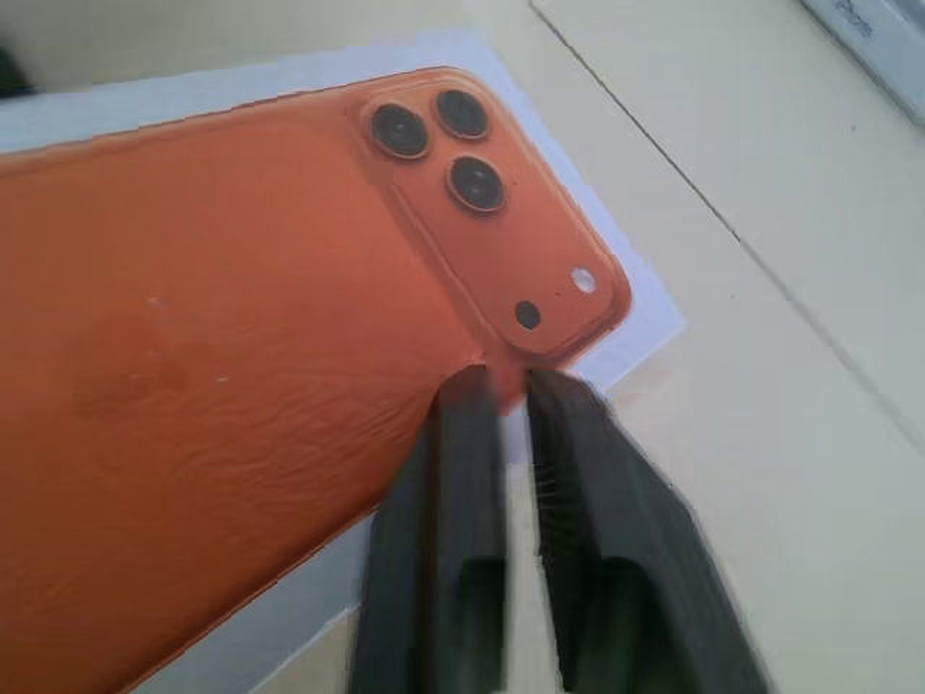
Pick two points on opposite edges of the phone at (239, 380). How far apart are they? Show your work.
Physical span ≈ 7.6 cm
Opposite edges: (64, 144), (348, 526)
Span in the image = √((348 − 64)² + (526 − 144)²) = 476 px
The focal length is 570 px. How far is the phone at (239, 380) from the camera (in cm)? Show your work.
Distance from the camera = focal length × physical span / span in the image = 570 × 7.6 / 476 = 9.1 cm
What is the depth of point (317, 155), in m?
0.11
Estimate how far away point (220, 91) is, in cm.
10.8
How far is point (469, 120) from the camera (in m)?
0.13
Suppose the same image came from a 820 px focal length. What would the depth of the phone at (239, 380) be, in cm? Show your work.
Distance from the camera = focal length × physical span / span in the image = 820 × 7.6 / 476 = 13.1 cm
